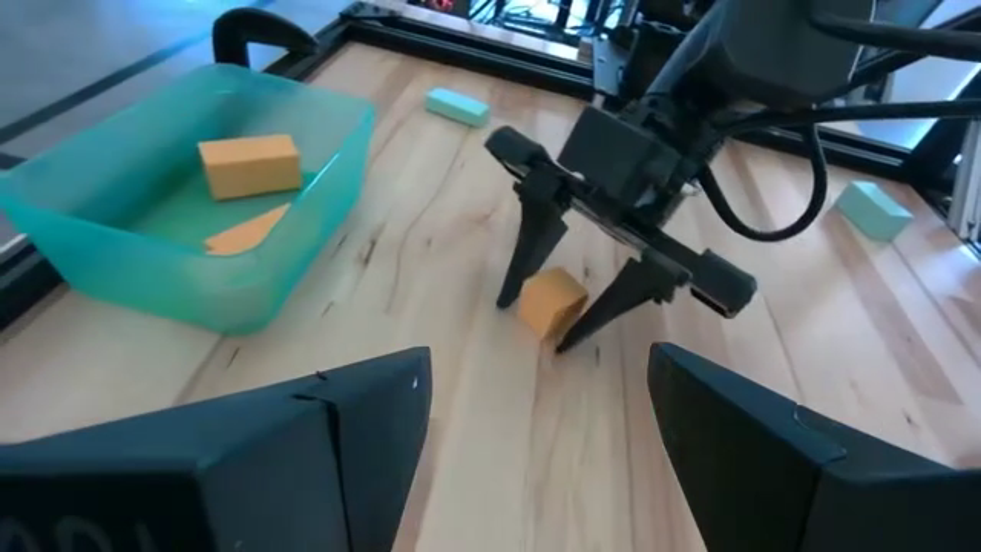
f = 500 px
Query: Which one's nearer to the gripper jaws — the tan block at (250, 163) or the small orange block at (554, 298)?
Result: The small orange block.
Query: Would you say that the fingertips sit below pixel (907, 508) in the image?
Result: No.
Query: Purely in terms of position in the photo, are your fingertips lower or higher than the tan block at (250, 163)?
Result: Lower.
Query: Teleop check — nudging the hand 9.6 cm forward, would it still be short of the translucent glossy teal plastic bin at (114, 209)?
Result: Yes.
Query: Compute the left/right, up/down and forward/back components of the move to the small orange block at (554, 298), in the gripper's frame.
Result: 2.5 cm right, 5.7 cm down, 18.4 cm forward.
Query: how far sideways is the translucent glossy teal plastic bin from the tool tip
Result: 23.6 cm left.
